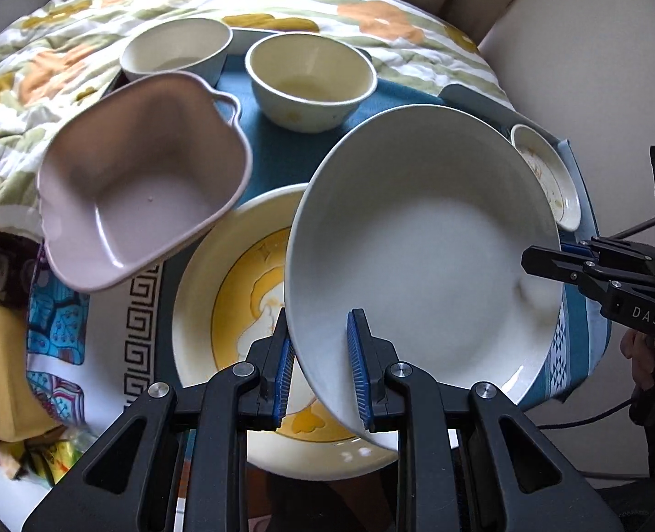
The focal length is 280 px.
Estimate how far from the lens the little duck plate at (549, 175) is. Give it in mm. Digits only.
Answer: 330
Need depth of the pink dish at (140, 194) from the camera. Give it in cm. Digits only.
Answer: 18.2
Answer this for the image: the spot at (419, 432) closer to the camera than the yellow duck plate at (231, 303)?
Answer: yes
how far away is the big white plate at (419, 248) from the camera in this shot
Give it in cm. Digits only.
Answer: 14.2
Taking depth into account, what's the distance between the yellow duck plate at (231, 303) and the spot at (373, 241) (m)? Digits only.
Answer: 0.102
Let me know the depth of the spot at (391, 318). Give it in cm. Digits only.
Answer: 13.3
